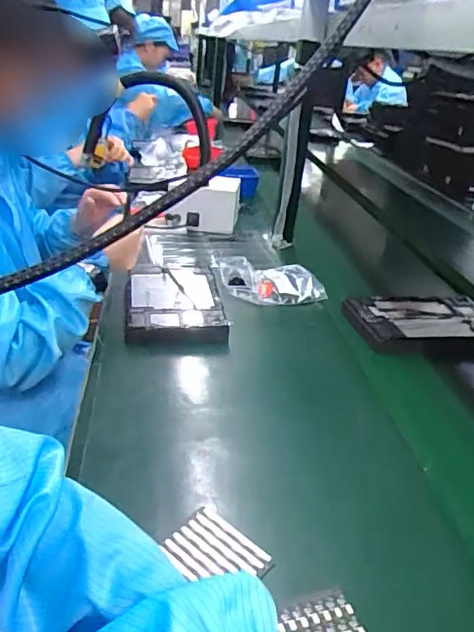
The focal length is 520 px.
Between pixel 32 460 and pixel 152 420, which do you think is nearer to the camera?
pixel 32 460

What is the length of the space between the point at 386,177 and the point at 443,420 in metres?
1.444

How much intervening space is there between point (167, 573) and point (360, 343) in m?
0.526

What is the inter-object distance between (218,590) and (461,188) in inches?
67.89

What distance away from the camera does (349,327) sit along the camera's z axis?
82.8cm

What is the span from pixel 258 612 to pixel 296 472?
268 mm

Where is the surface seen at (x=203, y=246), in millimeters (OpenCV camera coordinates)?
(-72, -148, 1128)

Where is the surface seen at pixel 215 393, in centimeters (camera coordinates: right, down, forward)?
(-2.8, 10.3, 69.2)

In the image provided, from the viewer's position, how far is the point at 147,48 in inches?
96.41

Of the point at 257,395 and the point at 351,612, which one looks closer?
the point at 351,612

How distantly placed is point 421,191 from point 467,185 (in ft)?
0.457

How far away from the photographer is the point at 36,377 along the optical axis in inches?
28.64

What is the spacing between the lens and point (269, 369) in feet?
2.409

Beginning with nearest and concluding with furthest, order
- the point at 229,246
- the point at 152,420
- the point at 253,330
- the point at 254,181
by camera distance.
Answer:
the point at 152,420 → the point at 253,330 → the point at 229,246 → the point at 254,181

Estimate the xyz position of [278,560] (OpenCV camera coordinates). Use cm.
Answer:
(3.7, 21.8, 45.7)

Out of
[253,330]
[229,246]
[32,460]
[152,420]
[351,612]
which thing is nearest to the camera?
[32,460]

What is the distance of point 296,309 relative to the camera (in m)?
0.900

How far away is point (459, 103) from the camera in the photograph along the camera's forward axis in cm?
176.8

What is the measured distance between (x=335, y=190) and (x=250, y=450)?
1270mm

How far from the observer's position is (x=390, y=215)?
1.640 m

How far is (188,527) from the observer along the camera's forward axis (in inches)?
18.90

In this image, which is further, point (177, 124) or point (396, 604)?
point (177, 124)

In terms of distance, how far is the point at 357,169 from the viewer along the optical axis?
2.030m
